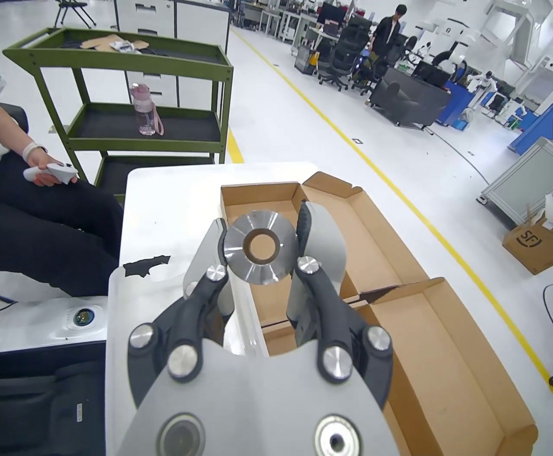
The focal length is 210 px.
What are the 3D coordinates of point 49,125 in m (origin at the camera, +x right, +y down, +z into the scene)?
(-1.673, -0.689, 1.454)

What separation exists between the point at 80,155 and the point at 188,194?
1.33 meters

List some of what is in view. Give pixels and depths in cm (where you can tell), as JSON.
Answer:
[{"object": "green shelf cart", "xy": [124, 108], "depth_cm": 101.1}, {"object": "shiny metal ring", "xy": [259, 251]}]

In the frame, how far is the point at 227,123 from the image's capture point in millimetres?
925

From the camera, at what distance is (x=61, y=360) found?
0.48 meters

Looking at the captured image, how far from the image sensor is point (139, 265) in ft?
1.03

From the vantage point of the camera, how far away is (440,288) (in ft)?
1.50

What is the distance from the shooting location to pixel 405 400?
304mm

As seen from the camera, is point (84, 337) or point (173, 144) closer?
point (84, 337)

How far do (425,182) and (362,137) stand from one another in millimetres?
881

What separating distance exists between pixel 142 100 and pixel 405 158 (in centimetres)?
263.3

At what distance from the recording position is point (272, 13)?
15.424ft

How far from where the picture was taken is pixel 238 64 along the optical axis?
3.27 metres

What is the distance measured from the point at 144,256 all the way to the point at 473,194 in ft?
10.52

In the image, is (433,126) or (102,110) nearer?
(102,110)

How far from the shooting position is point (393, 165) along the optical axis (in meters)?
2.20

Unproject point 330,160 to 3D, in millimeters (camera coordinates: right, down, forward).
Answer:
(581, -542, 1974)

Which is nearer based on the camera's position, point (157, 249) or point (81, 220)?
point (157, 249)
